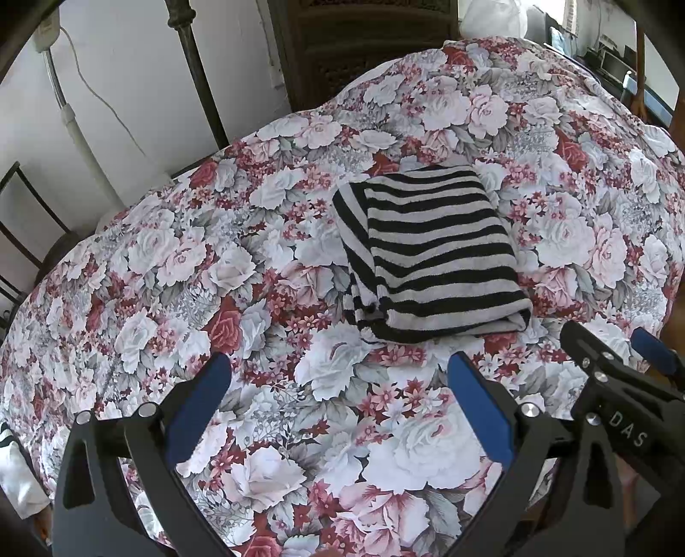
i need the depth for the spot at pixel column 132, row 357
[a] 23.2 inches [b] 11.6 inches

b

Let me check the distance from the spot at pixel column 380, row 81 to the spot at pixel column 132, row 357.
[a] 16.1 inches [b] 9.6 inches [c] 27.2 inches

c

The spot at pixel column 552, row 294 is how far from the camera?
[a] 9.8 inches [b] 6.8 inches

a

